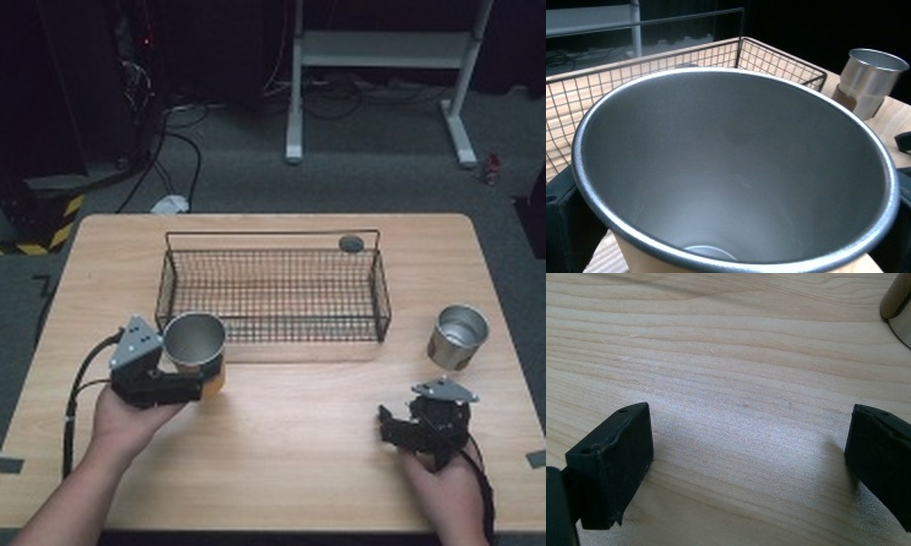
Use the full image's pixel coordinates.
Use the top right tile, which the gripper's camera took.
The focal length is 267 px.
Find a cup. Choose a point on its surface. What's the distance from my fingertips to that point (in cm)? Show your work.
Where the fingertips would meet: at (718, 164), depth ≈ 11.4 cm
Cup: at (730, 184), depth ≈ 12.1 cm
Forward = object depth − fingertip depth = 12.1 − 11.4 = 0.7 cm
Right of the fingertips ≈ 0.6 cm
Down from the fingertips ≈ 0.9 cm
Straight-line distance = √(forward² + right² + down²) = √(0.7² + 0.6² + 0.9²) = 1.3 cm
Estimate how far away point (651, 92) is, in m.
0.090
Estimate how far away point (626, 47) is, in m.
2.150
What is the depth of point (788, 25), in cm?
125.0
